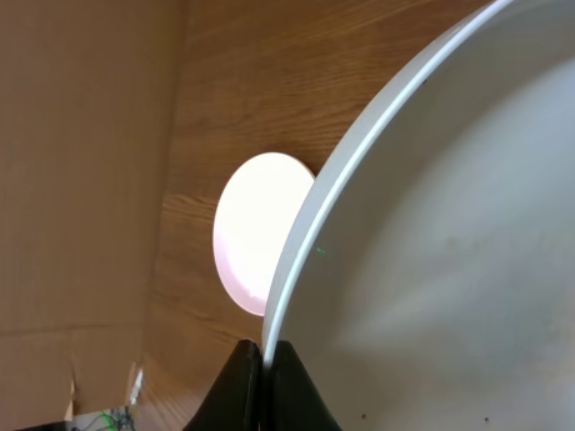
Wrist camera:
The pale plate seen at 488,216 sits 12.8 cm from the camera.
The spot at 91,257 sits 62.1 cm from the camera.
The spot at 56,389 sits 60.4 cm from the camera.
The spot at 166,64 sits 67.2 cm from the camera.
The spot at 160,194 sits 69.1 cm from the camera.
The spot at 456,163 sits 11.7 cm from the camera.
